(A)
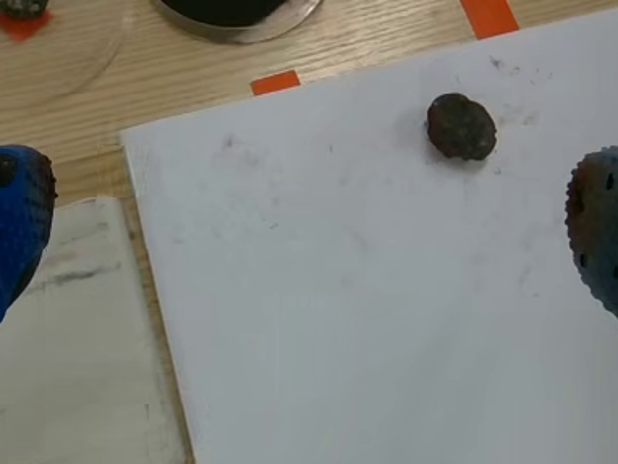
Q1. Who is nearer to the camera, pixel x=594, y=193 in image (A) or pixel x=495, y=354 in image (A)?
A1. Pixel x=594, y=193 in image (A).

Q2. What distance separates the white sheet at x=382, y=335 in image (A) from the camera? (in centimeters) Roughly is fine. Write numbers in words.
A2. Twenty-four centimetres.

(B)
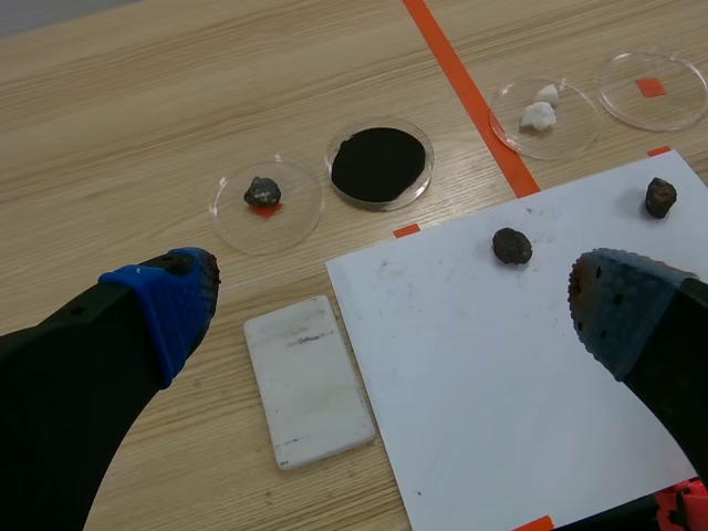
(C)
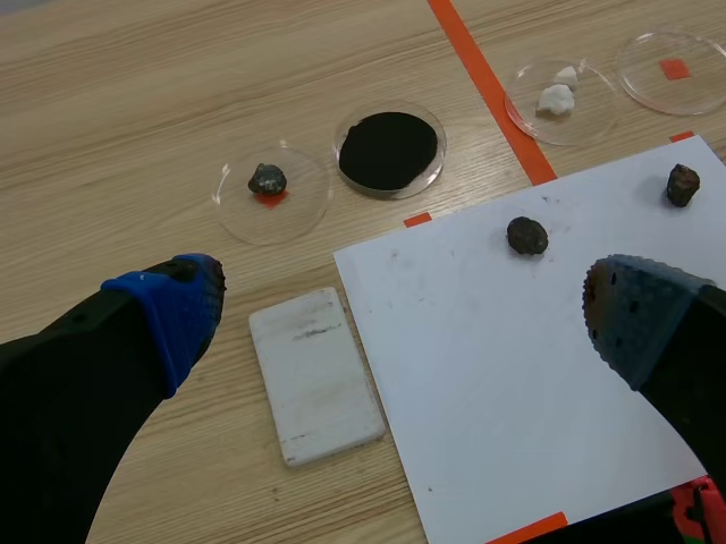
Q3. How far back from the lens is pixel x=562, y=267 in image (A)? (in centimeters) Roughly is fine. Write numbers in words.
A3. Twenty-five centimetres.

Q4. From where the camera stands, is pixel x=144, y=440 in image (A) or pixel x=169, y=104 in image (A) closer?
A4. Pixel x=144, y=440 in image (A).

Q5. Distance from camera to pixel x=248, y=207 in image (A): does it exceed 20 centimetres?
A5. Yes.

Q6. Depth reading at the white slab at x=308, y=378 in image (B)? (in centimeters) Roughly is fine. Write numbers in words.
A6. Twenty-nine centimetres.

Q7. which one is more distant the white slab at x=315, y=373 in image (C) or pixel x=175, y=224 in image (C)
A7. Pixel x=175, y=224 in image (C).

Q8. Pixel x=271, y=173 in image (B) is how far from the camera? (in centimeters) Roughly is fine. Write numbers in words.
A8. Thirty-seven centimetres.

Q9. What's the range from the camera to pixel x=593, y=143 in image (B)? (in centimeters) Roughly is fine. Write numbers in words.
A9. Thirty-six centimetres.

